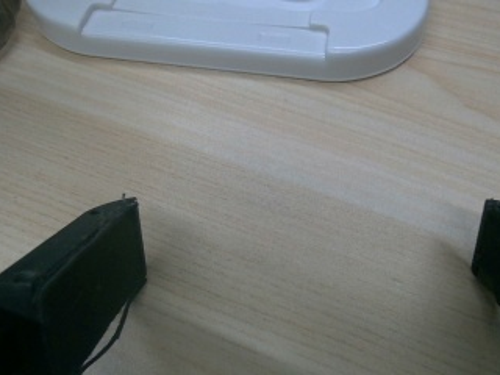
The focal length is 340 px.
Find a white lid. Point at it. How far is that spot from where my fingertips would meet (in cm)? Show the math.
Where the fingertips would meet: pixel (304, 207), depth: about 11.2 cm
White lid: pixel (260, 30), depth: about 12.9 cm
Ahead = object depth - fingertip depth = 12.9 - 11.2 = 1.7 cm
Right of the fingertips: about -1.5 cm
Down from the fingertips: about -6.6 cm
Distance = sqrt(ahead^2 + right^2 + down^2) = sqrt(1.7^2 + (-1.5)^2 + (-6.6)^2) = 7.0 cm
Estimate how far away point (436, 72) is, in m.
0.132
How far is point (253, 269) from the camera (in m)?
0.098
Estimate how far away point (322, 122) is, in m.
0.122
